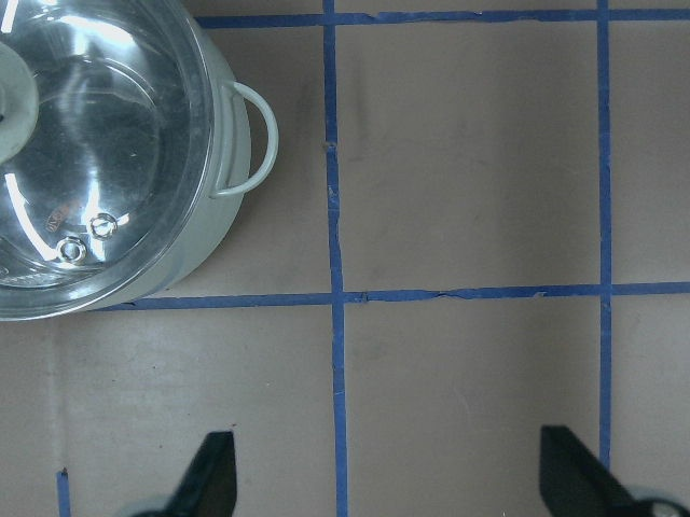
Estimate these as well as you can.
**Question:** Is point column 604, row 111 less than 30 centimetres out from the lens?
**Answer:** No

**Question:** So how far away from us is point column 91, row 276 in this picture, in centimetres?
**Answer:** I'd estimate 30.5 centimetres.

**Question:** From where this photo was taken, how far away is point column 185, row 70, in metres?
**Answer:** Somewhere near 0.300 metres.

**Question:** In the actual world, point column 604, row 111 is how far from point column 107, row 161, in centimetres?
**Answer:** Estimated: 41.7 centimetres.

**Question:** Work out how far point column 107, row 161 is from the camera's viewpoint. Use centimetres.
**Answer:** Approximately 39.2 centimetres.

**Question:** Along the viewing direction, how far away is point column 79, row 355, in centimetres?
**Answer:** 43.7 centimetres or so.

